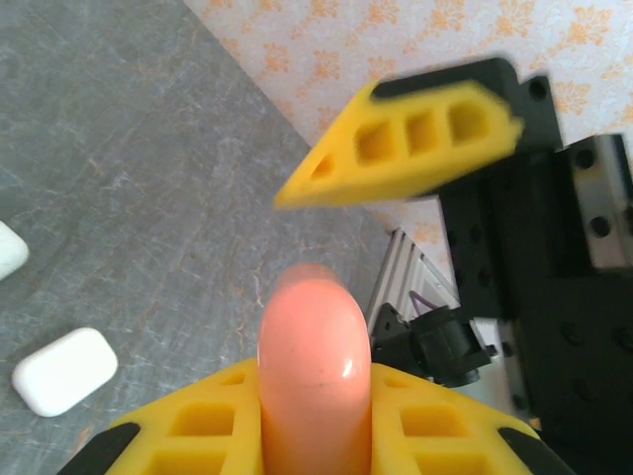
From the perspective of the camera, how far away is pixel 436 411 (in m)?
0.068

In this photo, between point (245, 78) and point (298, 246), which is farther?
point (245, 78)

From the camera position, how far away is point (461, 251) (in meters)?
0.152

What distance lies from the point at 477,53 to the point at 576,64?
0.441ft

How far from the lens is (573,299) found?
0.369 feet

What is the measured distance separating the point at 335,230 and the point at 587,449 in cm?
50.6

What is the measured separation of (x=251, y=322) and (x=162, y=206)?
15.4cm

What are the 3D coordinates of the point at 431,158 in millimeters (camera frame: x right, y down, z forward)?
(31, -21, 101)

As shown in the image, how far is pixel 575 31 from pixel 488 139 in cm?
59.2

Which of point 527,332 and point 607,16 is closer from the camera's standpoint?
point 527,332

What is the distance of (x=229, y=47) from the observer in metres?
0.695

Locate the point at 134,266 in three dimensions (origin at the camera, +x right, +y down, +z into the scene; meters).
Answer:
(-0.162, 0.026, 0.353)

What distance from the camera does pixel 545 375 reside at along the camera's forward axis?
0.409 feet

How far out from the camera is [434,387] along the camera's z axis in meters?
0.074

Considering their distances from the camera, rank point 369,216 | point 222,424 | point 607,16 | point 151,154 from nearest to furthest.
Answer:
point 222,424
point 151,154
point 607,16
point 369,216

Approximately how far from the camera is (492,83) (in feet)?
0.328

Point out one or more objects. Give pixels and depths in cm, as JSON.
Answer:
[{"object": "white case", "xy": [65, 368], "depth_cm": 26.4}]

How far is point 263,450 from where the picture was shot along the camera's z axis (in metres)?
0.066
